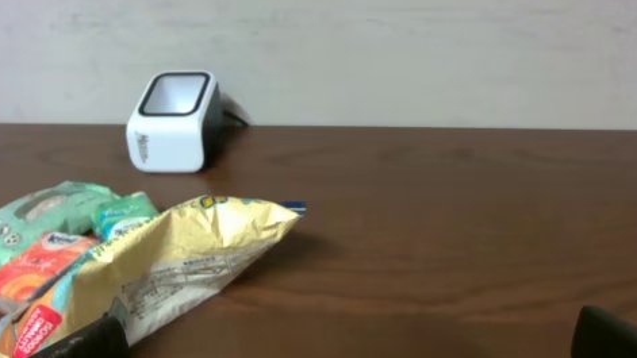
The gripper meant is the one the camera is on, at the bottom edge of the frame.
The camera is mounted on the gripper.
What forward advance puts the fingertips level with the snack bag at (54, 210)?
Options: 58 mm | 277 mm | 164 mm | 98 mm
277 mm
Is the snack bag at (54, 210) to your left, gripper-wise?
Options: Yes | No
Yes
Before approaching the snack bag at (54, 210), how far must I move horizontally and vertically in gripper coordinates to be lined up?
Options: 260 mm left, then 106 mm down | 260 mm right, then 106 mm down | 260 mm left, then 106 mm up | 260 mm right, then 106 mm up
260 mm left, then 106 mm down
